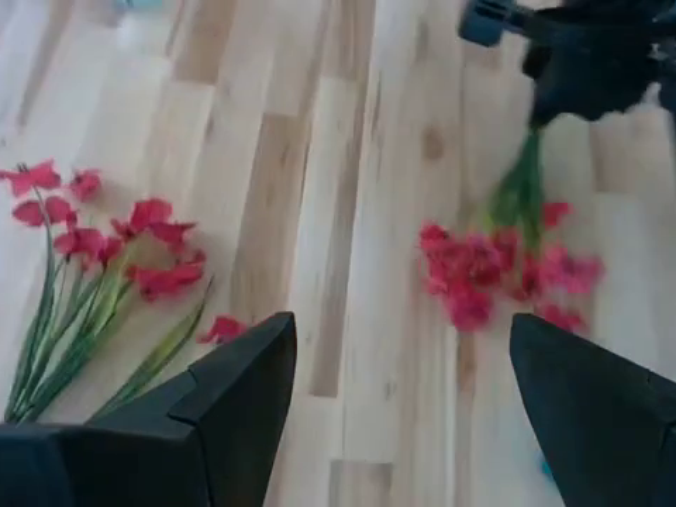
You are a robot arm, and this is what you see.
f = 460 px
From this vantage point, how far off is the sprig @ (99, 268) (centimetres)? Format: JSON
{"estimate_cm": 31}
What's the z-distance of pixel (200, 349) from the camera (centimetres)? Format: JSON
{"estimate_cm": 33}
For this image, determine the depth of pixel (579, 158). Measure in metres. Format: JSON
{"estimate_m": 0.42}
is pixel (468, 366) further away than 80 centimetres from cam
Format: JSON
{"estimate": false}
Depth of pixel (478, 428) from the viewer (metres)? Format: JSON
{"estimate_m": 0.33}
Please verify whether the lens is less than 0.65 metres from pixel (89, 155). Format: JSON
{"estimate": true}
